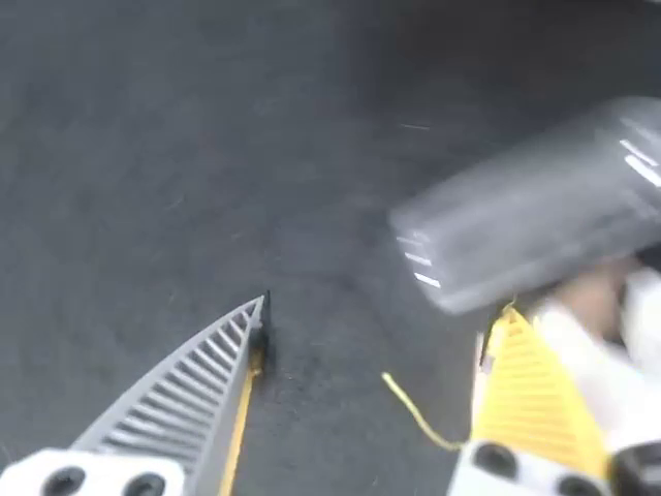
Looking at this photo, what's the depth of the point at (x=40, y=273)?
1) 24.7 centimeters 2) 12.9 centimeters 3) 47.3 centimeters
1
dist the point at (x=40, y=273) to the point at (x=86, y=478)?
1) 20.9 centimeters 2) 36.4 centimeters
1
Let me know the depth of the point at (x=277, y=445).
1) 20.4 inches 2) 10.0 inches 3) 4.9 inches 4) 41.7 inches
2
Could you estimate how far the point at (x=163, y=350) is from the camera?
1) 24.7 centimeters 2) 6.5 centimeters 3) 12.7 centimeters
1
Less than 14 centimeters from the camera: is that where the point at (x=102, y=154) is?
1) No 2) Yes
1
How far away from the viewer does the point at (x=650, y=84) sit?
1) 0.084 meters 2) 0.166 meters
2
